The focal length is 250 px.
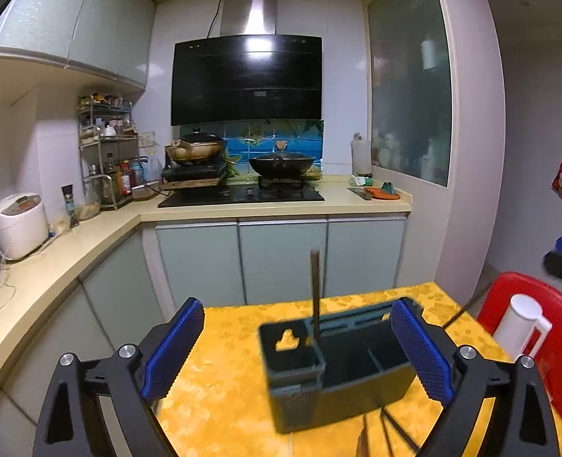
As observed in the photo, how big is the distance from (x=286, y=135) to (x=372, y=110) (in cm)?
56.6

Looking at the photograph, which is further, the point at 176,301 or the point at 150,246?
the point at 176,301

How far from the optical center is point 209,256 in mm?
1016

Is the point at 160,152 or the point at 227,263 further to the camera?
the point at 160,152

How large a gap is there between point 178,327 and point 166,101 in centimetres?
158.0

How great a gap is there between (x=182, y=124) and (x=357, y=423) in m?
1.556

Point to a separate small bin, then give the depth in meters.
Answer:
[290, 351], 0.277 meters

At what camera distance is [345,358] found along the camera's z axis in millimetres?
270

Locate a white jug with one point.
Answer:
(521, 327)

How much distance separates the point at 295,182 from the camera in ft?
4.126

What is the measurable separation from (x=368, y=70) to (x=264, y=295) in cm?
146.7

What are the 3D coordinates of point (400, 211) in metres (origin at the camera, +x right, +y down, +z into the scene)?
(0.529, -0.079, 1.002)

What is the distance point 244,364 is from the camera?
386 mm

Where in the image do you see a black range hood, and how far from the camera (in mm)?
(246, 78), 1145 mm

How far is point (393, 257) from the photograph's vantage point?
42.79 inches

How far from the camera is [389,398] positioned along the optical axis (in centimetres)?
27.0

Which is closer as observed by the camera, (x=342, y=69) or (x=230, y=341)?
(x=230, y=341)

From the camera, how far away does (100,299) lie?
0.609 m

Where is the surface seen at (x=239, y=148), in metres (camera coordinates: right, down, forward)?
(-0.251, -0.474, 1.402)

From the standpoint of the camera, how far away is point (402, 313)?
0.306 feet
